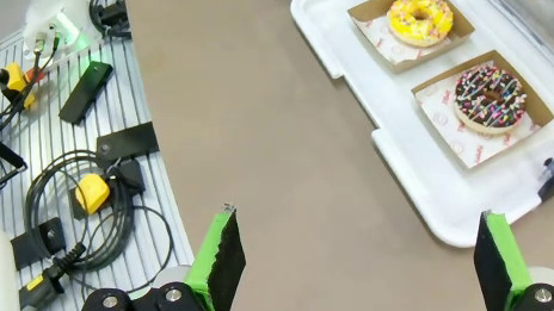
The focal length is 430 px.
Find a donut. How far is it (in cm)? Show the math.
Pixel: (420, 18)
Edges: (388, 20), (453, 20)
Size in the image = 453 − 388 = 65 px
True size ≈ 9.3 cm
Depth = focal length × true size / size in the image = 430 × 9.3 / 65 = 61.5 cm
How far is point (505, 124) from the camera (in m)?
0.50
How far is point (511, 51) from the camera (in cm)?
59.3
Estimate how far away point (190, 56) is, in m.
0.65
